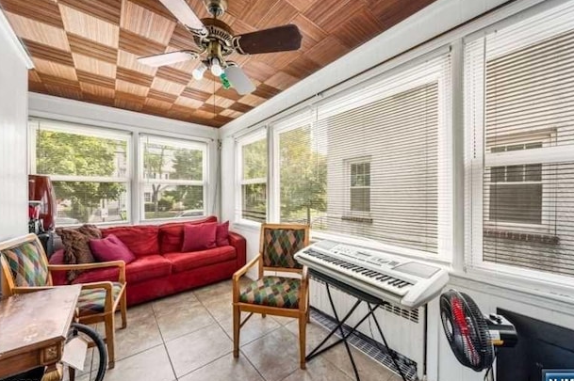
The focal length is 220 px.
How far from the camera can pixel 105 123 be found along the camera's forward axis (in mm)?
3310

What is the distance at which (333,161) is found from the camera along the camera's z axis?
229cm

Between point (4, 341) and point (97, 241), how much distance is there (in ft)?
6.75

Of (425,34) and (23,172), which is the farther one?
(23,172)

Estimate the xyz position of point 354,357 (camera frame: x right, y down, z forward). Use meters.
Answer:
(0.55, 1.35, 1.78)

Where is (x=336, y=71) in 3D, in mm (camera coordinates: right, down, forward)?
(486, -1169, 2222)

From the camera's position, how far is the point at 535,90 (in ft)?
3.93

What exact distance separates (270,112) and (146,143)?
83.9 inches

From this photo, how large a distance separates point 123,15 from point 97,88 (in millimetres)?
1632

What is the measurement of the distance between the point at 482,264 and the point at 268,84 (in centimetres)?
258

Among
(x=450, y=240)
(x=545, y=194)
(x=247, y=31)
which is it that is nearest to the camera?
(x=545, y=194)

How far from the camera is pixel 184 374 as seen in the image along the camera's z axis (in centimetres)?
162

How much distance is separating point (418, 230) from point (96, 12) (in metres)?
2.84

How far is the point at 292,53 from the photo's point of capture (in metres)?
2.06

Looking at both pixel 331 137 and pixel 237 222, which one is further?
pixel 237 222

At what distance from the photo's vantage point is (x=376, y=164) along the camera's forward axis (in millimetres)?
1923

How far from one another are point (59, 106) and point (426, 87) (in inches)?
169

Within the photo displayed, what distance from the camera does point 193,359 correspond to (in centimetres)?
177

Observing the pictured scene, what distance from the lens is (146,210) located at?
369cm

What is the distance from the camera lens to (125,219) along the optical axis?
352 cm

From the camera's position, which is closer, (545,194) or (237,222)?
(545,194)

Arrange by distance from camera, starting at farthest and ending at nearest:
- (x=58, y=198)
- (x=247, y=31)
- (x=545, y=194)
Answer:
(x=58, y=198) > (x=247, y=31) > (x=545, y=194)

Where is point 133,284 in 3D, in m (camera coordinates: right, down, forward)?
(-1.78, 1.10, 2.61)
